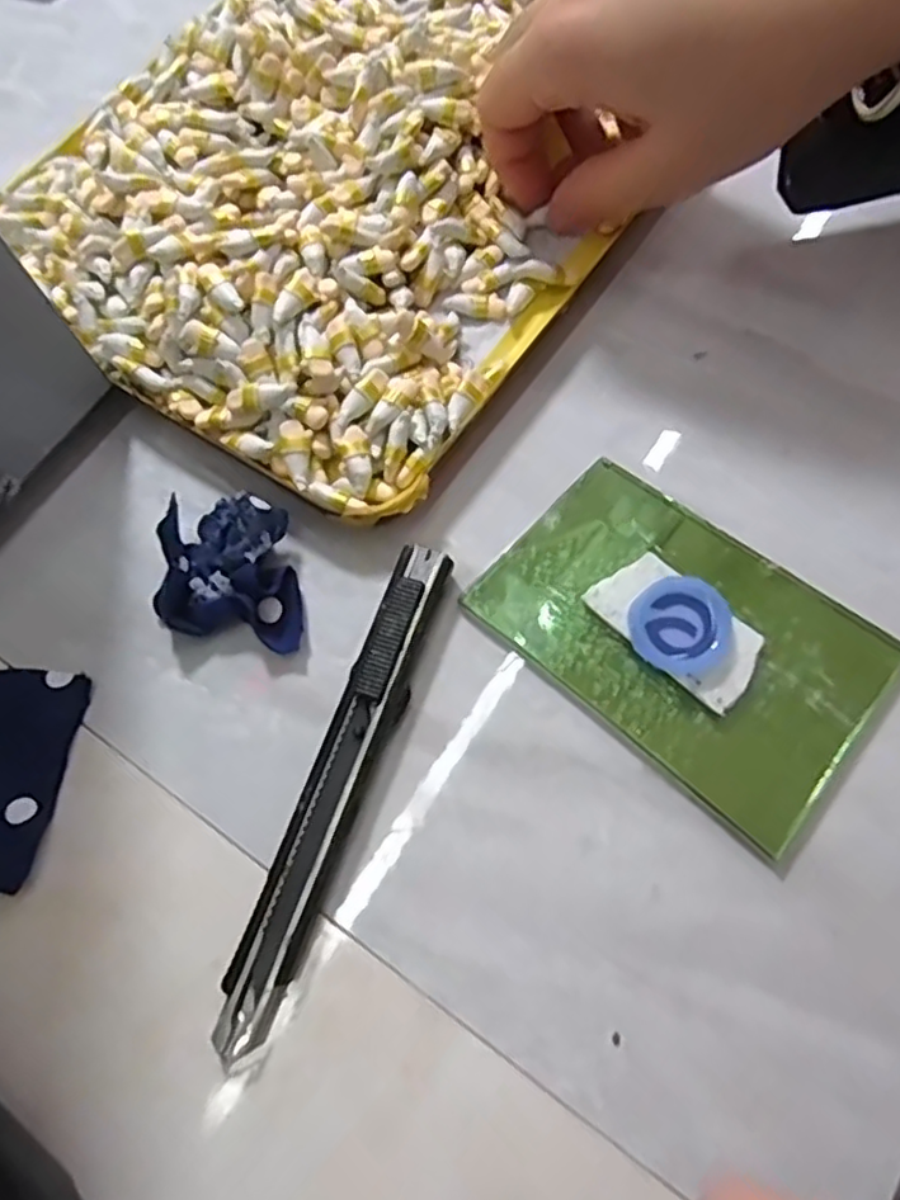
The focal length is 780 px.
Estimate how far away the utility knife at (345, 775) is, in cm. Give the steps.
Edges: (438, 553), (223, 1065)
True size across the line of sight ≈ 14.7 cm
Size in the image = √((438 - 223)² + (1065 - 553)²) = 555 px
Depth = focal length × true size / size in the image = 780 × 14.7 / 555 = 20.7 cm
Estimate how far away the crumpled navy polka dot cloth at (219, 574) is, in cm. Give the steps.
Edges: (265, 502), (266, 648)
True size across the line of sight ≈ 4.3 cm
Size in the image = √((266 - 265)² + (648 - 502)²) = 146 px
Depth = focal length × true size / size in the image = 780 × 4.3 / 146 = 23.0 cm
